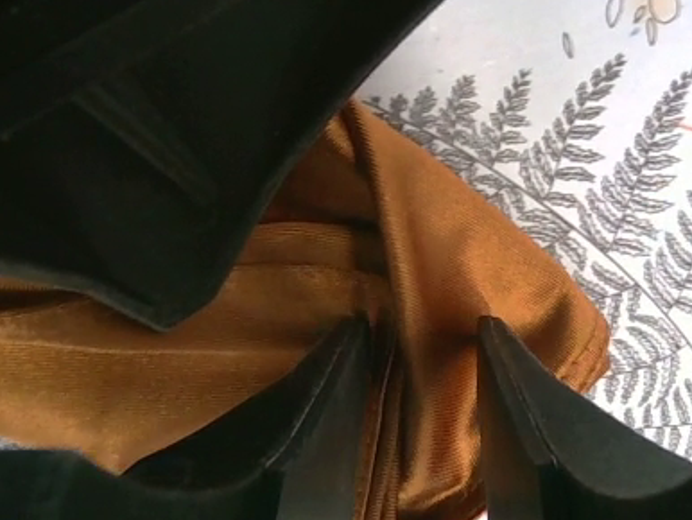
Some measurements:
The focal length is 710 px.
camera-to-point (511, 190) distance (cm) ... 15.0
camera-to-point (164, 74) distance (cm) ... 8.7
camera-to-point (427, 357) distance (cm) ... 14.7
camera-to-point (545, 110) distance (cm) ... 14.4
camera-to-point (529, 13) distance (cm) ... 13.6
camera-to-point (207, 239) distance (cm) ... 11.9
